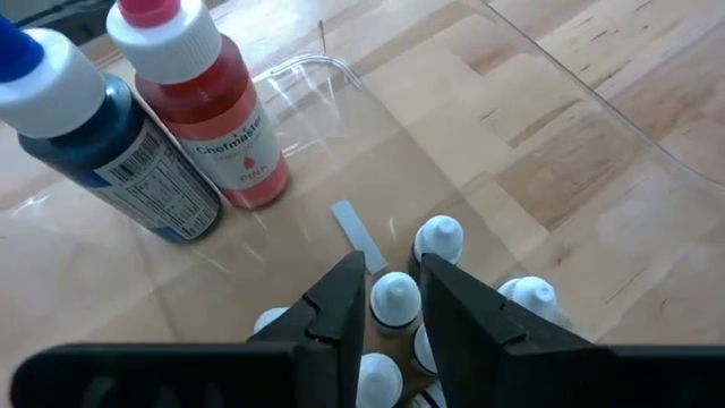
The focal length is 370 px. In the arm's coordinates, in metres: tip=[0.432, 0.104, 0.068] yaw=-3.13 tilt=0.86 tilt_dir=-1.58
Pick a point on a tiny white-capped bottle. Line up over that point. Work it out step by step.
Tiny white-capped bottle: pixel (424, 363)
Going straight down, the gripper lands at: (392, 294)
Offset right in the picture ≈ 0.013 m
Offset up in the picture ≈ -0.020 m
Picture right, in the arm's axes = (cos(yaw), sin(yaw)) = (cos(-3.13), sin(-3.13)) = (-1.000, -0.012)
Picture up, in the arm's axes = (-sin(yaw), cos(yaw)) = (0.012, -1.000)
Move = offset right × picture right + offset up × picture up = 0.013 × (-1.000, -0.012) + (-0.020) × (0.012, -1.000) = (-0.013, 0.020) m
Target = tip + move = (0.432, 0.104) + (-0.013, 0.020) = (0.419, 0.124) m
Distance to move = √((-0.013)² + 0.020²) = 0.024 m
Lined up already (within 0.02 m)? 0.024 ≥ 0.02, so no
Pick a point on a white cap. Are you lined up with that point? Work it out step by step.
White cap: pixel (381, 375)
Going straight down, the gripper lands at: (392, 294)
Offset right in the picture ≈ -0.005 m
Offset up in the picture ≈ -0.026 m
Picture right, in the arm's axes = (cos(yaw), sin(yaw)) = (cos(-3.13), sin(-3.13)) = (-1.000, -0.012)
Picture up, in the arm's axes = (-sin(yaw), cos(yaw)) = (0.012, -1.000)
Move = offset right × picture right + offset up × picture up = -0.005 × (-1.000, -0.012) + (-0.026) × (0.012, -1.000) = (0.005, 0.026) m
Target = tip + move = (0.432, 0.104) + (0.005, 0.026) = (0.437, 0.130) m
Distance to move = √(0.005² + 0.026²) = 0.026 m
Lined up (within 0.02 m)? 0.026 ≥ 0.02, so no
